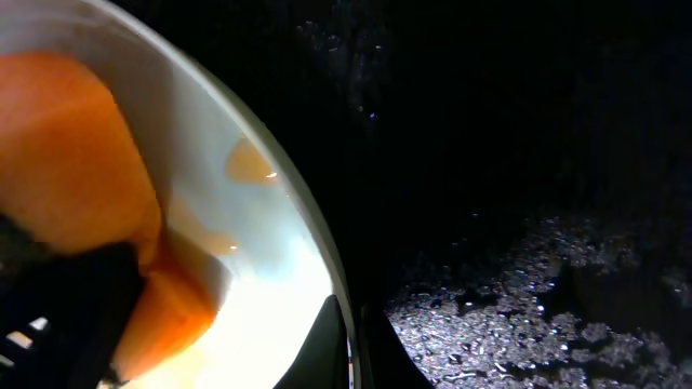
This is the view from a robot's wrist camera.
| nearer of the spot at (671, 95) and the spot at (187, 93) | The spot at (671, 95) |
| viewer distance to the spot at (505, 292) | 87 mm |
| the spot at (118, 330) behind the spot at (667, 202) (depth) | 29 mm |
| est. distance the spot at (187, 93) to the spot at (671, 95) | 110 mm |
| the spot at (114, 305) distance from viewpoint | 97 mm |
